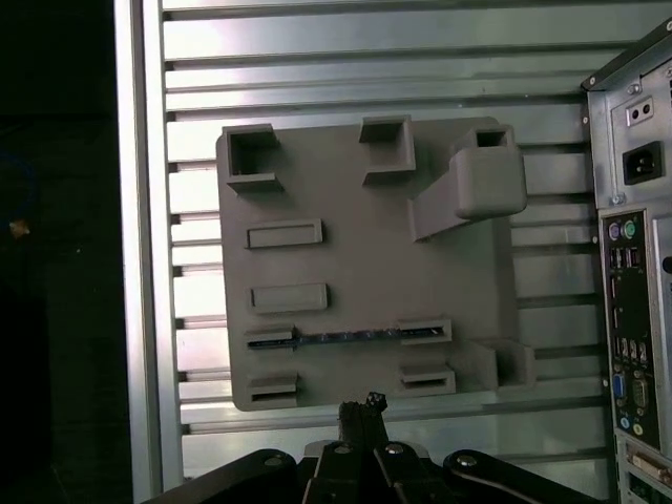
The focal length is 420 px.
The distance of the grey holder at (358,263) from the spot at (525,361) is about 13.2 centimetres.
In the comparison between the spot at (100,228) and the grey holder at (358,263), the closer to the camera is the grey holder at (358,263).
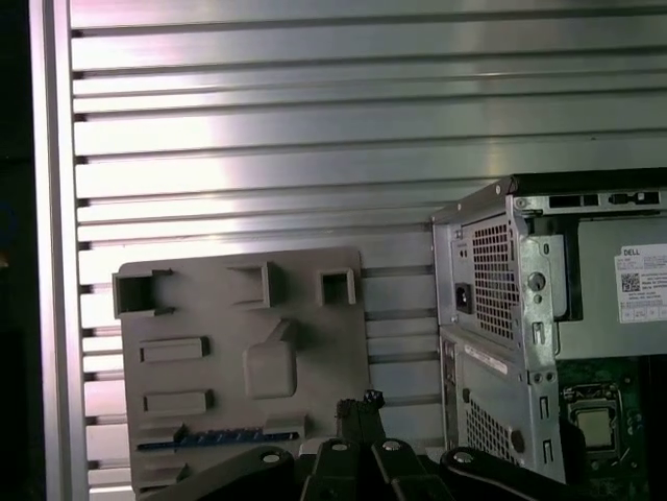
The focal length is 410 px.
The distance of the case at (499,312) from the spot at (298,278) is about 17.5 centimetres.
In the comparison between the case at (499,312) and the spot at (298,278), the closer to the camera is the case at (499,312).
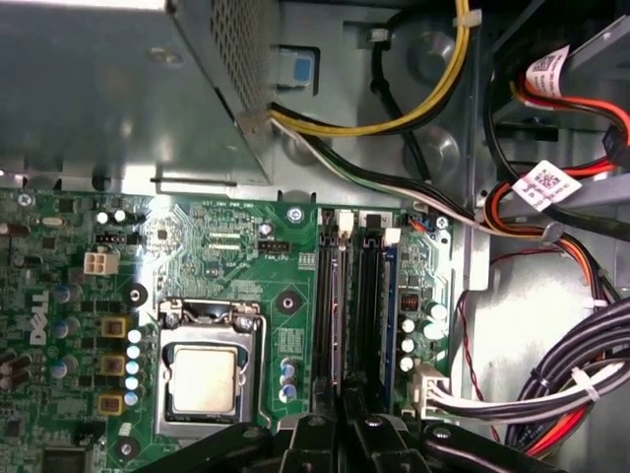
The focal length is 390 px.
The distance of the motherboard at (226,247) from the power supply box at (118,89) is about 11.7 centimetres.
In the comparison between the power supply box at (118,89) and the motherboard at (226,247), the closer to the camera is the power supply box.
